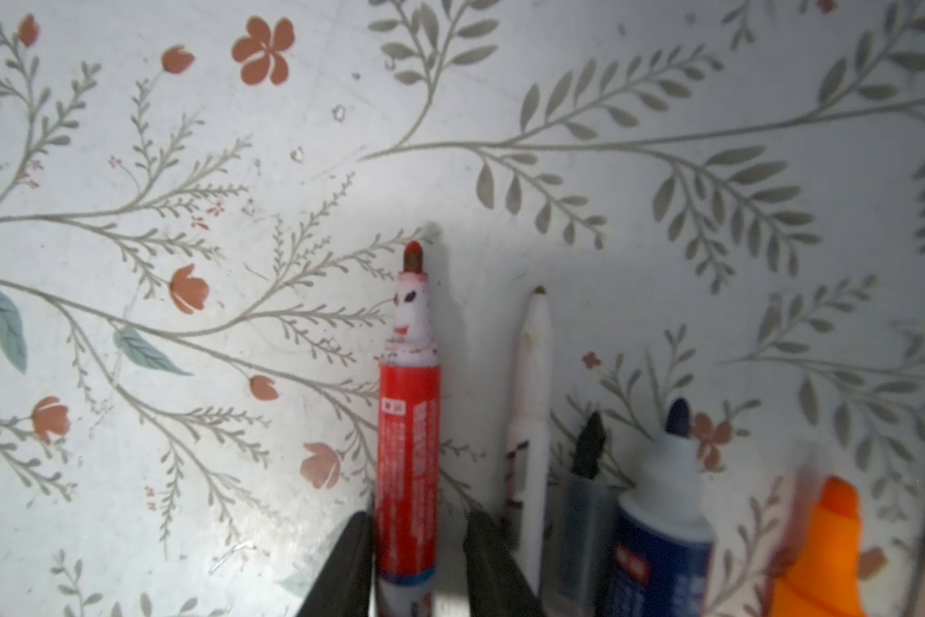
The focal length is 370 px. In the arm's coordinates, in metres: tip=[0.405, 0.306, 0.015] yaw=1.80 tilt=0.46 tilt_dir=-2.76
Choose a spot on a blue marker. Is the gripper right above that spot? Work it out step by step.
Blue marker: pixel (656, 543)
Going straight down, the gripper lands at: (417, 534)
Gap right in the picture ≈ 0.051 m
Gap up in the picture ≈ 0.008 m, after correcting for the viewing angle (in raw pixels, the point is below the landing spot)
Picture right, in the arm's axes = (cos(yaw), sin(yaw)) = (cos(1.80), sin(1.80)) = (-0.227, 0.974)
Picture up, in the arm's axes = (-sin(yaw), cos(yaw)) = (-0.974, -0.227)
Move = gap right * picture right + gap up * picture up = 0.051 * (-0.227, 0.974) + 0.008 * (-0.974, -0.227) = (-0.019, 0.048) m
Target = tip + move = (0.405, 0.306) + (-0.019, 0.048) = (0.386, 0.354) m
Length of the move = sqrt((-0.019)^2 + 0.048^2) = 0.052 m
Lined up (within 0.02 m)? 0.052 >= 0.02, so no
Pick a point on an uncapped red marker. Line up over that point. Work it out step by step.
Uncapped red marker: pixel (407, 435)
Going straight down, the gripper lands at: (417, 534)
Gap right in the picture ≈ -0.002 m
Gap up in the picture ≈ 0.027 m
Picture right, in the arm's axes = (cos(yaw), sin(yaw)) = (cos(1.80), sin(1.80)) = (-0.227, 0.974)
Picture up, in the arm's axes = (-sin(yaw), cos(yaw)) = (-0.974, -0.227)
Move = gap right * picture right + gap up * picture up = -0.002 * (-0.227, 0.974) + 0.027 * (-0.974, -0.227) = (-0.026, -0.008) m
Target = tip + move = (0.405, 0.306) + (-0.026, -0.008) = (0.379, 0.298) m
Length of the move = sqrt((-0.026)^2 + (-0.008)^2) = 0.027 m
Lined up already (within 0.02 m)? 0.027 >= 0.02, so no
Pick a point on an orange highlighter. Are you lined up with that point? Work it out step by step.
Orange highlighter: pixel (823, 571)
Going straight down, the gripper lands at: (417, 534)
Gap right in the picture ≈ 0.090 m
Gap up in the picture ≈ -0.001 m
Picture right, in the arm's axes = (cos(yaw), sin(yaw)) = (cos(1.80), sin(1.80)) = (-0.227, 0.974)
Picture up, in the arm's axes = (-sin(yaw), cos(yaw)) = (-0.974, -0.227)
Move = gap right * picture right + gap up * picture up = 0.090 * (-0.227, 0.974) + (-0.001) * (-0.974, -0.227) = (-0.019, 0.088) m
Target = tip + move = (0.405, 0.306) + (-0.019, 0.088) = (0.386, 0.394) m
Length of the move = sqrt((-0.019)^2 + 0.088^2) = 0.090 m
Lined up (within 0.02 m)? 0.090 >= 0.02, so no
